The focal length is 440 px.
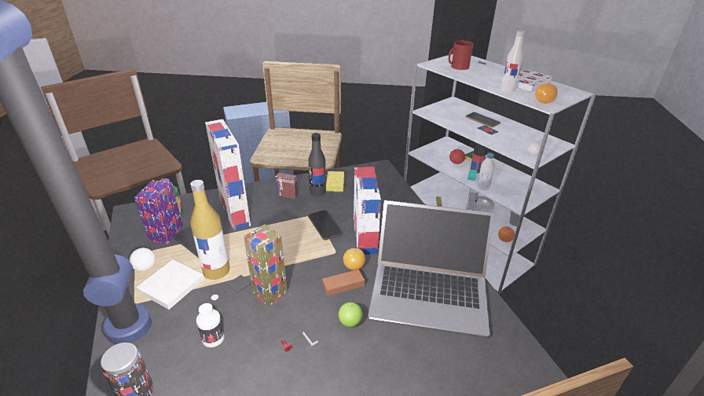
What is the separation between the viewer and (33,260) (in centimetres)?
231.4

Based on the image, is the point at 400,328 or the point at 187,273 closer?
the point at 400,328

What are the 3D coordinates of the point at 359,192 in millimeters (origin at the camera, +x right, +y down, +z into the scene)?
(21, -17, 1255)

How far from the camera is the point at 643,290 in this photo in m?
2.201

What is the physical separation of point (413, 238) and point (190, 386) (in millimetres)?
679

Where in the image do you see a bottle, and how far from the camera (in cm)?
(210, 326), 102.5 cm

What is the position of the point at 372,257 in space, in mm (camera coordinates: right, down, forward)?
(63, 179, 1333)

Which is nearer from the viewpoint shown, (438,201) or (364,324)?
(364,324)

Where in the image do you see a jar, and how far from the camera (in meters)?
[126, 371], 0.879 meters

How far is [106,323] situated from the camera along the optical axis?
107.6 cm

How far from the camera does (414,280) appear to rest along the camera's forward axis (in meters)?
1.237

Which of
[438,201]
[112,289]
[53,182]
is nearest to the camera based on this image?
[53,182]

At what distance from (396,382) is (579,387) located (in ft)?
1.227

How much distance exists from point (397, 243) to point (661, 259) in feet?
6.266

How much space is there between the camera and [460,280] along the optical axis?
48.91 inches

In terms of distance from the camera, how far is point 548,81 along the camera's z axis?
187.6cm

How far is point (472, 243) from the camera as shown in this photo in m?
1.244

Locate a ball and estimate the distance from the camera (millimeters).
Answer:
(142, 259), 1229 millimeters

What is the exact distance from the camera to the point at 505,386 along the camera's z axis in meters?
0.991

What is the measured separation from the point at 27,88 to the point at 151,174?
4.927 feet
